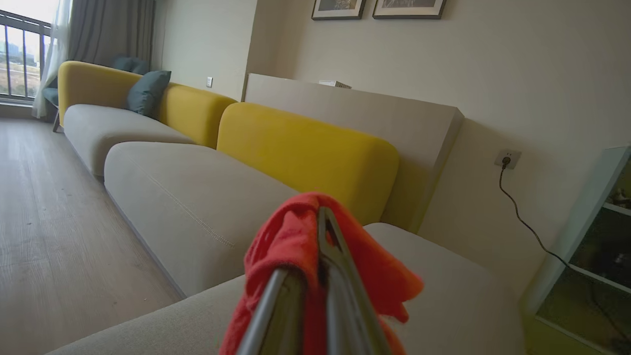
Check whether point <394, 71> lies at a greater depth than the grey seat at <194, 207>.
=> yes
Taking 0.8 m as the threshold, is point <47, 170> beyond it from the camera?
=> yes
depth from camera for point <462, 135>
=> 1.2 m
